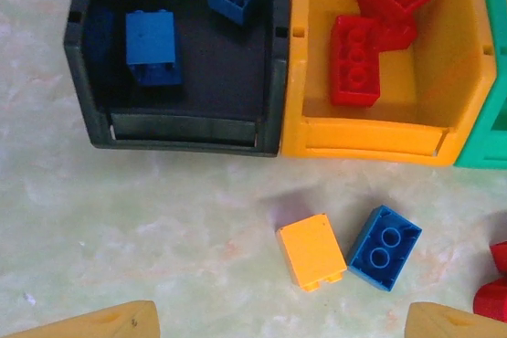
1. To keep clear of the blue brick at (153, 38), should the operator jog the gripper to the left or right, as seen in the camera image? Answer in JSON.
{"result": "right"}
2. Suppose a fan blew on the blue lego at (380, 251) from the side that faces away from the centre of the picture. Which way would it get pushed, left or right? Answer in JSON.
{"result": "left"}
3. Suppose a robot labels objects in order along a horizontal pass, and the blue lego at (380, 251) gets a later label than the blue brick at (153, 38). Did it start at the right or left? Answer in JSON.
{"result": "left"}
